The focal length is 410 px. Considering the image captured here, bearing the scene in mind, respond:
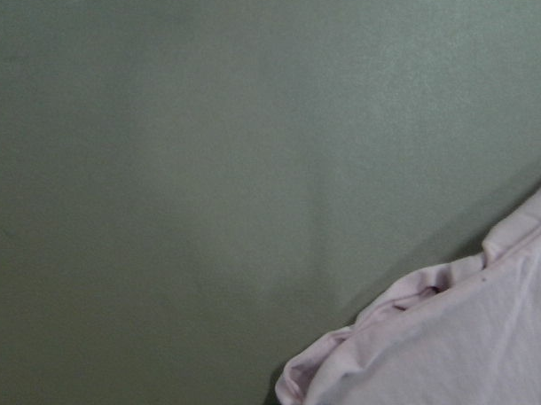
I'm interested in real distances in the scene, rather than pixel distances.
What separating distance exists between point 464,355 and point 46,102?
19.2 centimetres

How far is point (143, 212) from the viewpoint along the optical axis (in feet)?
0.52

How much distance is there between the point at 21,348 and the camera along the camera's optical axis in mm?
148

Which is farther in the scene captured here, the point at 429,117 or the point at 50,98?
the point at 429,117

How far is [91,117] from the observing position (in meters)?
0.16

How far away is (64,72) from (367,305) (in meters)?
0.15

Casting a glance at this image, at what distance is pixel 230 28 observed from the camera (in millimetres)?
172

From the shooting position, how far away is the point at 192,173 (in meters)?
0.16

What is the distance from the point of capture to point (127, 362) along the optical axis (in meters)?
0.15

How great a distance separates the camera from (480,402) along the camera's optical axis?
6.46 inches

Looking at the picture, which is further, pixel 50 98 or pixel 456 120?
pixel 456 120

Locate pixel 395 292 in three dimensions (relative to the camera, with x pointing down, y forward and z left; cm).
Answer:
(3.6, 16.6, -5.1)

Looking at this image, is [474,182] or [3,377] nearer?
[3,377]

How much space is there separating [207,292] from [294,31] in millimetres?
114

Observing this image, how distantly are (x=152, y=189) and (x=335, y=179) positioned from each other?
0.243 ft

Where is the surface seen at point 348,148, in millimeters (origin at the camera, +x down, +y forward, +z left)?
(-23, 174, -33)

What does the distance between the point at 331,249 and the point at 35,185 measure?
117 millimetres

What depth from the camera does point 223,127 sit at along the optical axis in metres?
0.17

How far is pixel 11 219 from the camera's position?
0.15m

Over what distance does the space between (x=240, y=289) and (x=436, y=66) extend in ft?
0.42

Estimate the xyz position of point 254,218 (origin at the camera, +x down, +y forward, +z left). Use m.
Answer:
(0.006, 0.165, 0.006)
